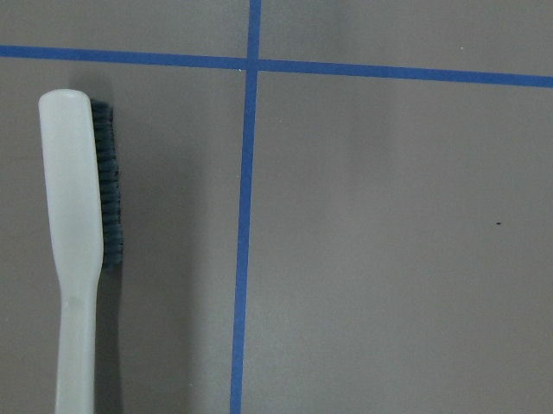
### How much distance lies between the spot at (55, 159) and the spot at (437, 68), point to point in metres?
0.327

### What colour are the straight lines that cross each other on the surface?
Blue

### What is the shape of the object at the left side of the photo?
It is long and thin, with a wider, rounded end at the top and a narrower handle.

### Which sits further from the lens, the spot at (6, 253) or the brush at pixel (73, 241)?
spot at (6, 253)

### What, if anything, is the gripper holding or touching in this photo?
Nothing that can be seen

